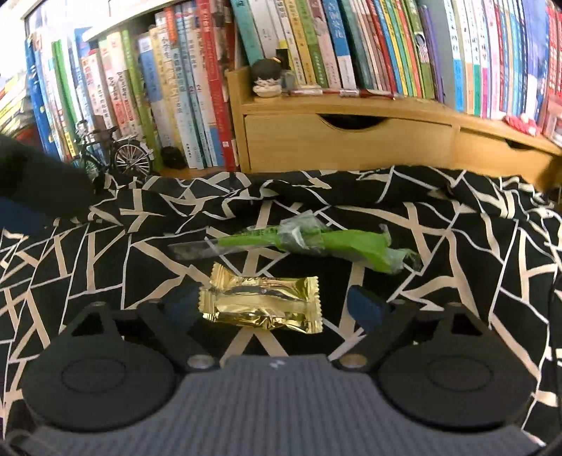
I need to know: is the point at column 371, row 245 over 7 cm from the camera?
Yes
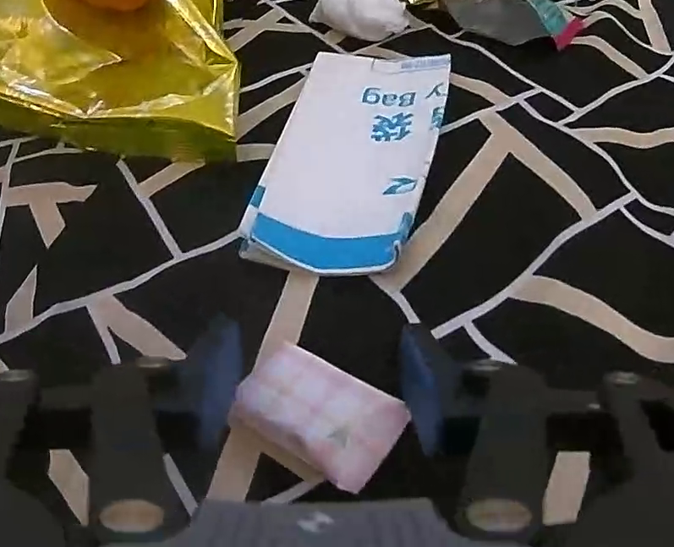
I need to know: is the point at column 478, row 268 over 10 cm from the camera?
Yes
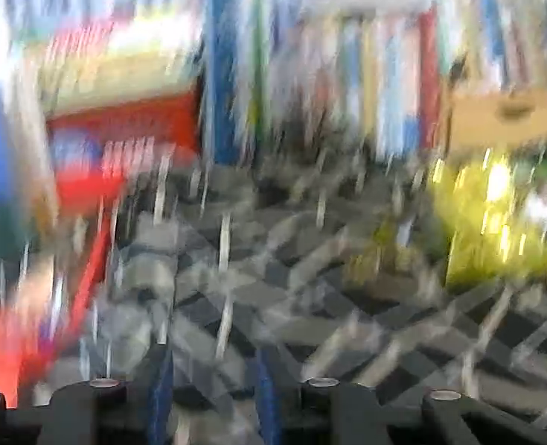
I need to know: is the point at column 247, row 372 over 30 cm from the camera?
Yes
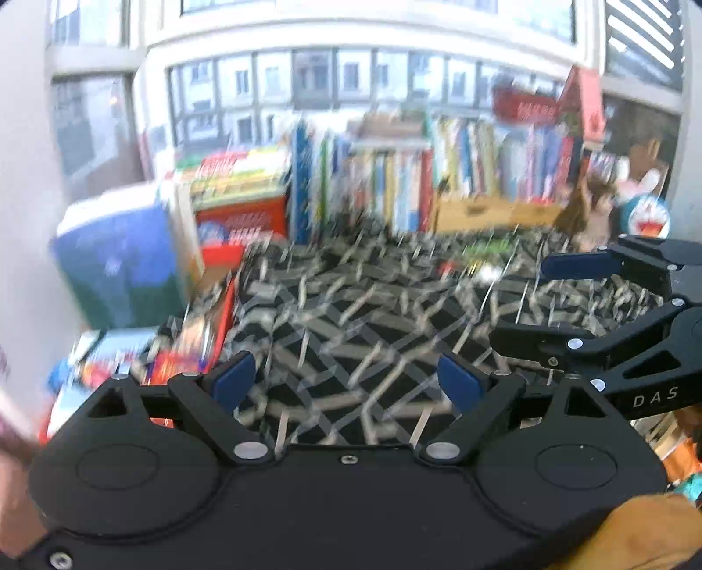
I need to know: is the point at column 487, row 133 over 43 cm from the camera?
Yes
